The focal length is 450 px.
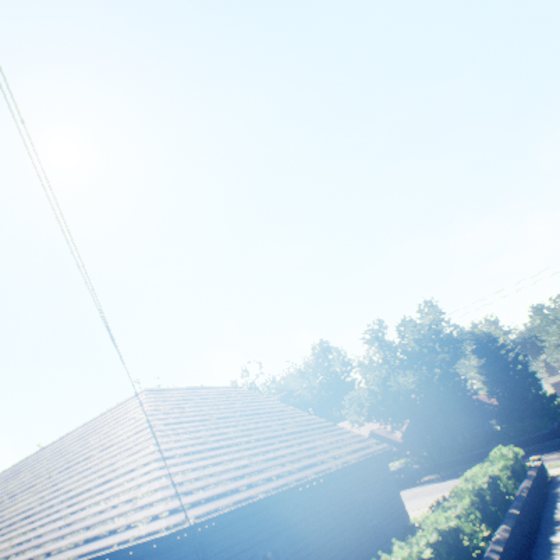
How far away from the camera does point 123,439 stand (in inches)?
454

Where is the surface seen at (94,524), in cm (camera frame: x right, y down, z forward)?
(-377, 502, 819)

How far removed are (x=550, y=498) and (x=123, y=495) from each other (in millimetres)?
15651

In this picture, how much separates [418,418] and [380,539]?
80.6 ft

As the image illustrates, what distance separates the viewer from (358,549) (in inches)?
433

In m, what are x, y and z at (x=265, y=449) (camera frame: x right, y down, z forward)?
(-0.44, 4.70, 11.67)

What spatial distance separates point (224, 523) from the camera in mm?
7287

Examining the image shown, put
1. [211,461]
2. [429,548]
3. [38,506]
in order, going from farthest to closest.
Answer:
[38,506] > [211,461] > [429,548]

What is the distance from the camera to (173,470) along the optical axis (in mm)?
8780

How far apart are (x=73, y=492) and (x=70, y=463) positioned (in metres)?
2.67

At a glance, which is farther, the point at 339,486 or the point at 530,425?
the point at 530,425

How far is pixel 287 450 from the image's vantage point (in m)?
12.1

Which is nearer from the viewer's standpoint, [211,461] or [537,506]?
[211,461]

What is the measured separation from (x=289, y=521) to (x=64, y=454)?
29.5 ft

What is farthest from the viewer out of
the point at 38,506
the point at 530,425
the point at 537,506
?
the point at 530,425

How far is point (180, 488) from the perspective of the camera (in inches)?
317

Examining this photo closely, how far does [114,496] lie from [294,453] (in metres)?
5.08

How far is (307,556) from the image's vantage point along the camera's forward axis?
9.24 meters

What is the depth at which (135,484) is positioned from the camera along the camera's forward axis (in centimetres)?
860

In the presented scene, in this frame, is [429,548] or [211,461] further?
[211,461]

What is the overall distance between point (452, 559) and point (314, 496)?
123 inches

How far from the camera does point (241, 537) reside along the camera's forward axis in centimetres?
800

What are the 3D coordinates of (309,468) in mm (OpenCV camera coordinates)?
(723, 4936, 11085)
